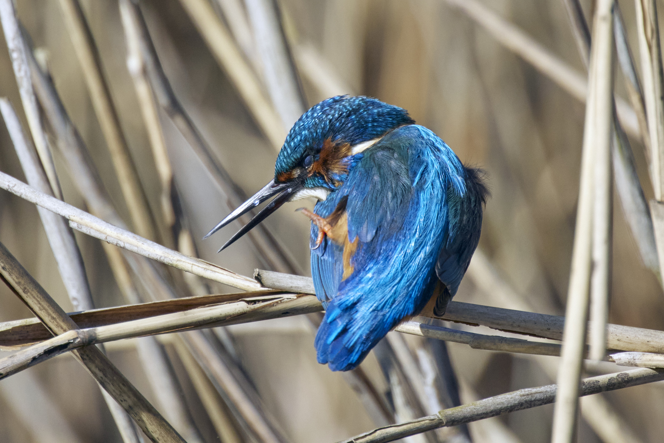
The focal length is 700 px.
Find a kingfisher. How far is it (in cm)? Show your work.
Location: (374, 219)
Edges: (356, 97), (389, 329)
Size in the image = √((389 - 356)² + (329 - 97)²) = 234 px
Physical size ≈ 8.8 cm
Depth = focal length · physical size / size in the image = 700 · 8.8 / 234 = 26.3 cm
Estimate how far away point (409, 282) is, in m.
0.24
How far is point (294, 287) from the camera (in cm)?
23.5
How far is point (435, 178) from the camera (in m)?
0.27
